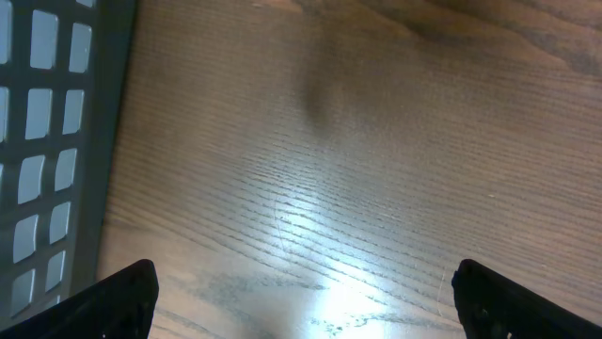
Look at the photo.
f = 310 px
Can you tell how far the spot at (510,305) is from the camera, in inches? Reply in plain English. The distance between the lens and the spot at (510,305) is 2.7 inches.
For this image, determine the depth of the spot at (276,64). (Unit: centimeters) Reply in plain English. From the lens, the spot at (276,64) is about 20.6 centimeters away.
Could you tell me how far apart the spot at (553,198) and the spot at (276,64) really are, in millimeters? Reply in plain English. The actual distance between the spot at (553,198) and the spot at (276,64) is close to 199 millimeters.
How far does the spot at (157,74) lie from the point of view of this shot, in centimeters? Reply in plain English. From where the picture was taken, the spot at (157,74) is about 22.2 centimeters away.
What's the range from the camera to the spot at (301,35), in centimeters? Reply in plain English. The depth of the spot at (301,35) is 20.0 centimeters.
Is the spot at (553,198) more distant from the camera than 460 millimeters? nope
